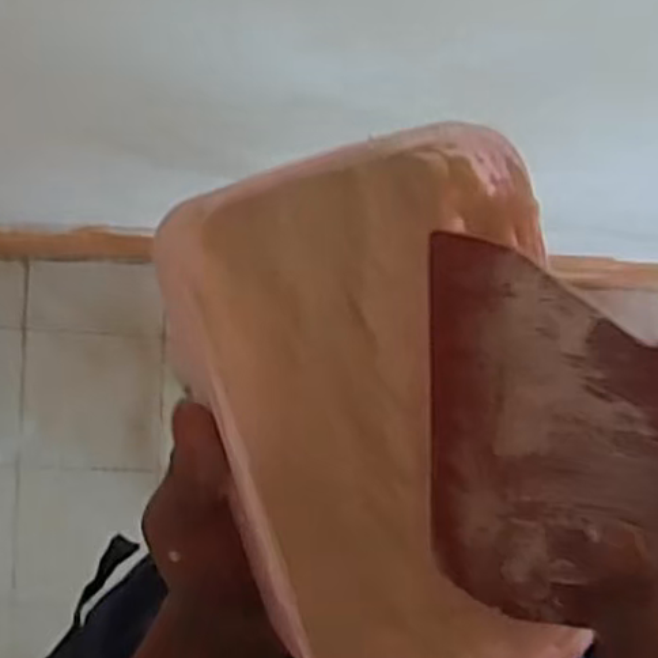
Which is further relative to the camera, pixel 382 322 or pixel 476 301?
pixel 382 322

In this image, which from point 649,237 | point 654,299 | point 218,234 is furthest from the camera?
point 654,299

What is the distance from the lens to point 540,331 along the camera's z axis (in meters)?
0.253

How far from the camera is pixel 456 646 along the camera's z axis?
315 mm

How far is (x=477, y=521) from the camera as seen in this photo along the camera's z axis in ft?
0.972

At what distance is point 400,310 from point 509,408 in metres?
0.060

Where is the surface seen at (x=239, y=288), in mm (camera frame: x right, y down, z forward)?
(-30, -14, 308)

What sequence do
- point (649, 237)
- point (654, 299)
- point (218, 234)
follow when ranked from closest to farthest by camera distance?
point (218, 234) < point (649, 237) < point (654, 299)

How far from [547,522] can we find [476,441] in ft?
0.113

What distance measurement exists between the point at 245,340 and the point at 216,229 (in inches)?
1.63

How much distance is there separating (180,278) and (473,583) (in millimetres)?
144

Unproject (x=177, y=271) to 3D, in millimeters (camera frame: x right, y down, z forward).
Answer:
(-51, -19, 301)

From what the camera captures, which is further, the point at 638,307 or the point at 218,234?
the point at 638,307

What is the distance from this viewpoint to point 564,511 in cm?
26.2

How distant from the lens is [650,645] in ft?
0.737

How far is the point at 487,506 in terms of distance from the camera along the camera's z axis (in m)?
0.292

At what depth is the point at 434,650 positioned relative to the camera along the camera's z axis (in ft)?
1.036

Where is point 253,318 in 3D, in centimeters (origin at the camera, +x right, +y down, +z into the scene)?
(-2.6, -0.4, 31.3)

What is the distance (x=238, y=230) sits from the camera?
0.980 feet

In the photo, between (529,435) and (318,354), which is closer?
(529,435)

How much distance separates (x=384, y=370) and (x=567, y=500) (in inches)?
3.33

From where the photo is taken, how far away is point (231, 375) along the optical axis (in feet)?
1.042

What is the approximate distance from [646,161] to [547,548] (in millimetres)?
1682
